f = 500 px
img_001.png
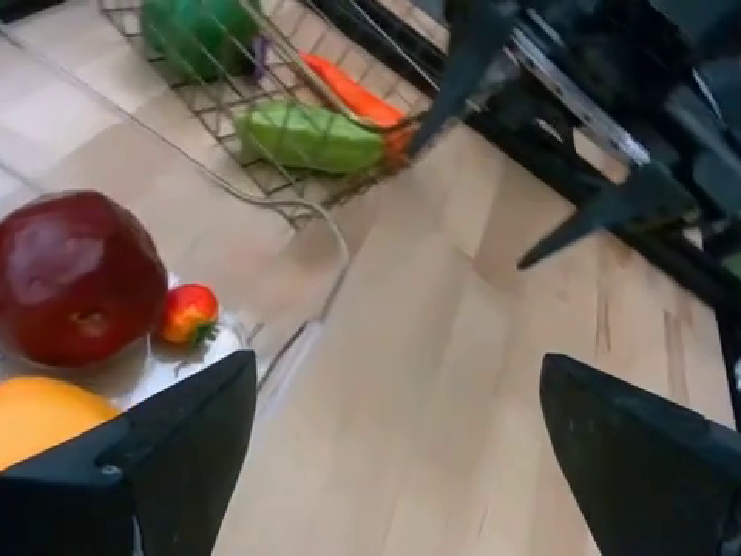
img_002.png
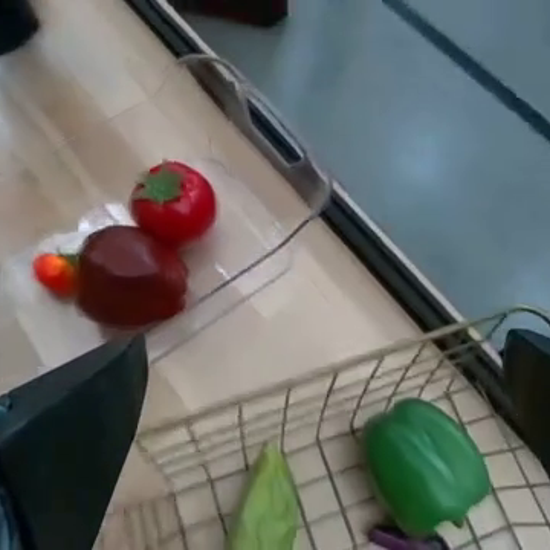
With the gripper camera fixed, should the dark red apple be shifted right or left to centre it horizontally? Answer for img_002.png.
right
